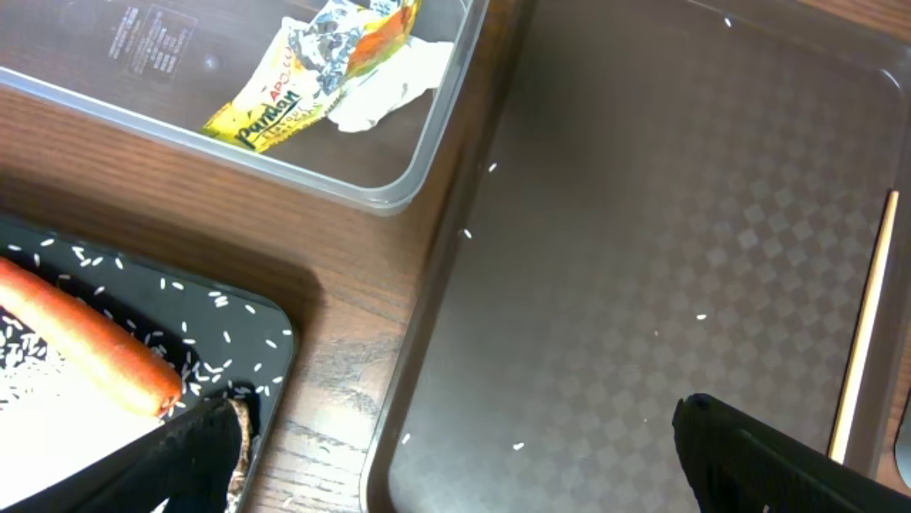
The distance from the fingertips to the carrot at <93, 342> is 9.7 in.
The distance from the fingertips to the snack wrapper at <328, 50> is 9.0 in.
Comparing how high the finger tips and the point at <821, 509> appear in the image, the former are higher.
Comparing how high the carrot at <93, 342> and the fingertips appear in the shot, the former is higher.
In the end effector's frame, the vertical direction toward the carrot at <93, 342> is down.
